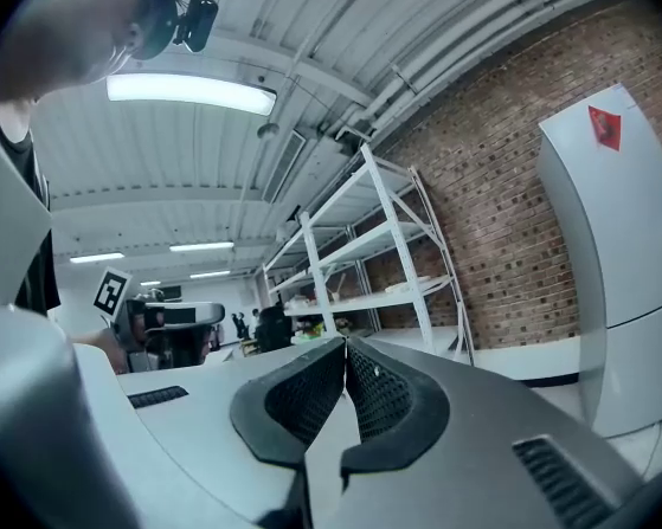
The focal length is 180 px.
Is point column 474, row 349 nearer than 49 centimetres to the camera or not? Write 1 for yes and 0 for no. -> 0
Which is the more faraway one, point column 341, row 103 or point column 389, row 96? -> point column 341, row 103
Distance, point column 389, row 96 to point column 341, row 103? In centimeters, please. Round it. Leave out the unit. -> 61
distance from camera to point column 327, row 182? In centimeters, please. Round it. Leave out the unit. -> 230
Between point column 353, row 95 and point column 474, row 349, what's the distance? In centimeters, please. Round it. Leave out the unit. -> 245
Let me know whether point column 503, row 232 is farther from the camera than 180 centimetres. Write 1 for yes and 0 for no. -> 0
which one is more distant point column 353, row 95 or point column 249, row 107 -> point column 353, row 95
